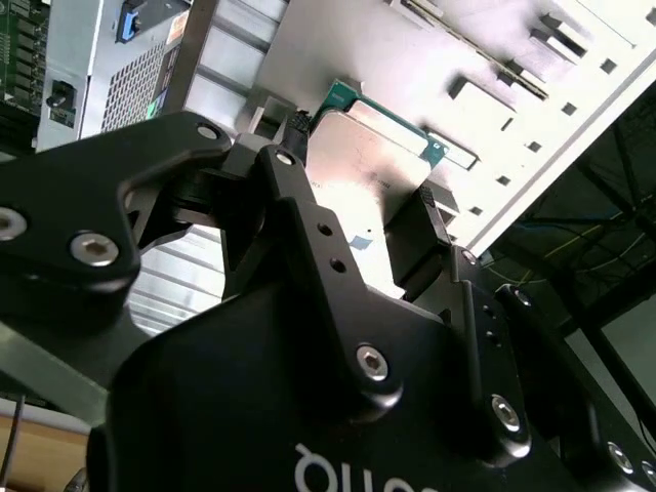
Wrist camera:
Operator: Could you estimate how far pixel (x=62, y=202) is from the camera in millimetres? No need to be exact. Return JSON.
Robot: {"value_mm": 67}
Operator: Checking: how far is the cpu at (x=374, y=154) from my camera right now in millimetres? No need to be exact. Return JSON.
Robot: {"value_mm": 141}
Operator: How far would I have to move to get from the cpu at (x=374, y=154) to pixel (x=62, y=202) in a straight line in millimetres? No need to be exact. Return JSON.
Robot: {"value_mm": 99}
